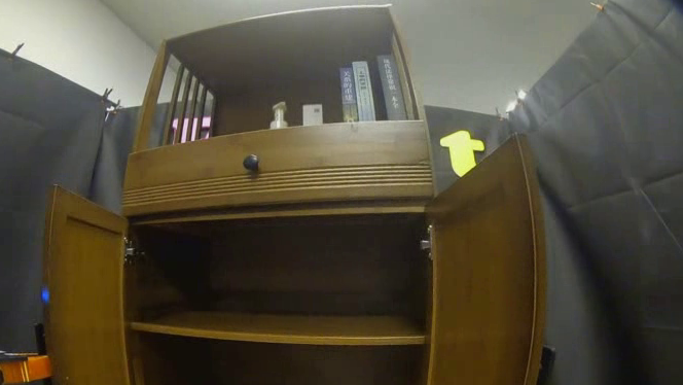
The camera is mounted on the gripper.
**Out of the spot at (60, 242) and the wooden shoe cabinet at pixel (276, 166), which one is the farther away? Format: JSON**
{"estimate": "wooden shoe cabinet at pixel (276, 166)"}

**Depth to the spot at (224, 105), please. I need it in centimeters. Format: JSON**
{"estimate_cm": 100.1}

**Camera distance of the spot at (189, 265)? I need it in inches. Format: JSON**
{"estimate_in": 29.5}

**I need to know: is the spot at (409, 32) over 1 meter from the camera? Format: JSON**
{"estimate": true}

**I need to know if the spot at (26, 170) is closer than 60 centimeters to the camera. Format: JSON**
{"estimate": false}

